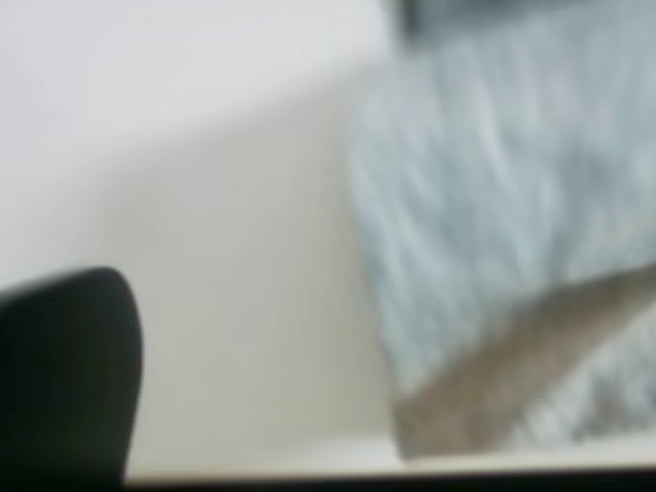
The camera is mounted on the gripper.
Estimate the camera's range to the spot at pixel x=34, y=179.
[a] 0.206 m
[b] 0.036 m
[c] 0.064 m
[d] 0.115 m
[a] 0.206 m
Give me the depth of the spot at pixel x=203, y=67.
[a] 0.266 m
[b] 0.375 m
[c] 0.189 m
[c] 0.189 m
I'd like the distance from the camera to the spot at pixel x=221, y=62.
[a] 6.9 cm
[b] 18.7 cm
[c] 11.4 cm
[b] 18.7 cm
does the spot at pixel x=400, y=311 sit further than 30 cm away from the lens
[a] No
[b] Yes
[a] No
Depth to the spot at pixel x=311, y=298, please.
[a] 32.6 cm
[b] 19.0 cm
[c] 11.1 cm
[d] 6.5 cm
[b] 19.0 cm
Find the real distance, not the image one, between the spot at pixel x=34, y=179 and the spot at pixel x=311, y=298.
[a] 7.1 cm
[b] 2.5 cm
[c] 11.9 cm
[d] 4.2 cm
[a] 7.1 cm
